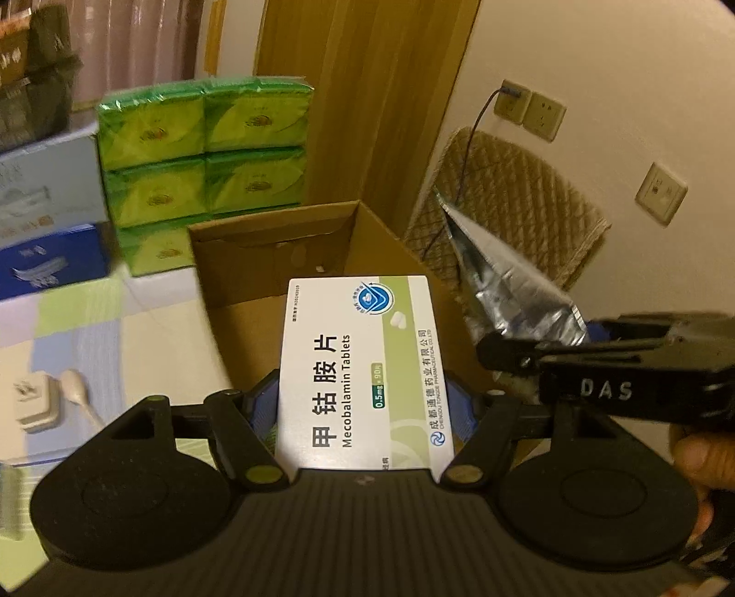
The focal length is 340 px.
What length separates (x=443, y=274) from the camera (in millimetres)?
821

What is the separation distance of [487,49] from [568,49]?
213mm

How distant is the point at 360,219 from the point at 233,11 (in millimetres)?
643

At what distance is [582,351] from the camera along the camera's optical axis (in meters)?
0.112

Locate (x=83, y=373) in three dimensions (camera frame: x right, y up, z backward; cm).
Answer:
(-32.3, -9.2, -28.7)

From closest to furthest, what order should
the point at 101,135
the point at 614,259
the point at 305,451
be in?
the point at 305,451 → the point at 101,135 → the point at 614,259

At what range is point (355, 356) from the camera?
5.56 inches

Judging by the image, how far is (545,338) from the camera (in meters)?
0.170

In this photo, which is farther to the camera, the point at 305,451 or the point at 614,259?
the point at 614,259

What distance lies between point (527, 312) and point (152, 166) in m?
0.404

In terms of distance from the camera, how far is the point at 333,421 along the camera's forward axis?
124 mm

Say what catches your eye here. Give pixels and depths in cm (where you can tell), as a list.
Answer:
- open cardboard box (276, 257): 39.6 cm
- white Mecobalamin tablet box (363, 368): 13.8 cm
- table (152, 312): 37.6 cm
- white plug adapter (35, 402)

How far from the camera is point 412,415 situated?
0.126 metres

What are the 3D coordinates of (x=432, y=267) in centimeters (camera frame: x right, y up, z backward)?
(16.8, 6.3, -85.0)

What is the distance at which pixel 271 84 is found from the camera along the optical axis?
0.343 m

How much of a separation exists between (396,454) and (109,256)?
0.502 m

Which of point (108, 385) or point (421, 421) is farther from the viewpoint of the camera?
point (108, 385)

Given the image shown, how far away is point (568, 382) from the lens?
0.358 ft
